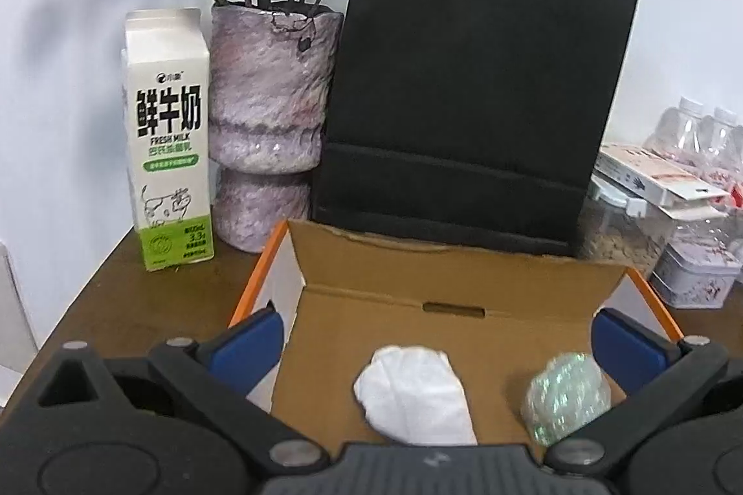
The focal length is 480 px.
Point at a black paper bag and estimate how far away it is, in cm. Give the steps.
Location: (479, 62)
Endpoints: (335, 68), (603, 129)
Apparent size = sqrt((603 - 335)^2 + (129 - 68)^2) = 275 px
Real size ≈ 24.8 cm
Distance = focal length * real size / apparent size = 480 * 24.8 / 275 = 43.3 cm
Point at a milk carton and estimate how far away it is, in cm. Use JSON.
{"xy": [167, 54], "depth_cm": 33.6}
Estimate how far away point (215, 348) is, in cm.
10.0
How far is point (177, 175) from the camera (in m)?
0.378
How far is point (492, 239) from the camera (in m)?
0.474
